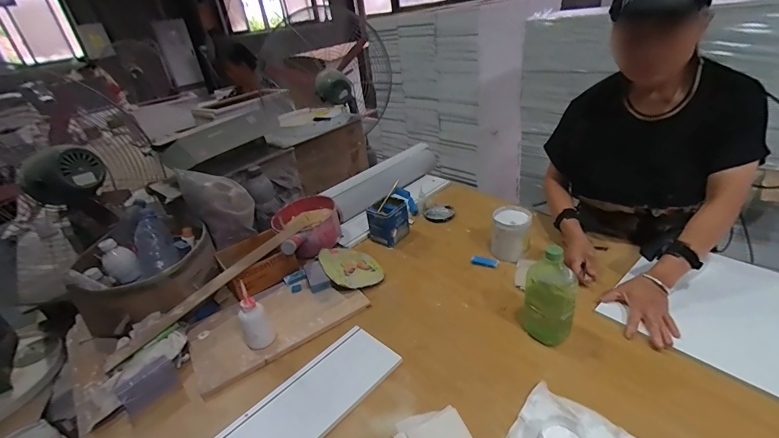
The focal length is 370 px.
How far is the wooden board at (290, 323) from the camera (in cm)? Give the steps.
Opposite edges: (196, 387), (362, 292)
Real size ≈ 46.6 cm
Size in pixels = √((362 - 196)² + (387 - 292)²) = 191 px
Depth = focal length · real size / size in pixels = 370 · 46.6 / 191 = 90.3 cm
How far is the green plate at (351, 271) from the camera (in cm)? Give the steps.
Opposite edges: (317, 257), (384, 277)
Real size ≈ 19.4 cm
Size in pixels = √((384 - 317)² + (277 - 257)²) = 70 px
Depth = focal length · real size / size in pixels = 370 · 19.4 / 70 = 102.5 cm
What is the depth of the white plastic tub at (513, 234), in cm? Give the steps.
Opposite edges: (511, 205), (512, 263)
Real size ≈ 15.6 cm
Size in pixels = √((512 - 511)² + (263 - 205)²) = 58 px
Depth = focal length · real size / size in pixels = 370 · 15.6 / 58 = 99.5 cm
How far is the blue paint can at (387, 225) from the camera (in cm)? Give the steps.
Opposite edges: (390, 196), (390, 247)
Real size ≈ 15.8 cm
Size in pixels = 247 - 196 = 51 px
Depth = focal length · real size / size in pixels = 370 · 15.8 / 51 = 114.6 cm
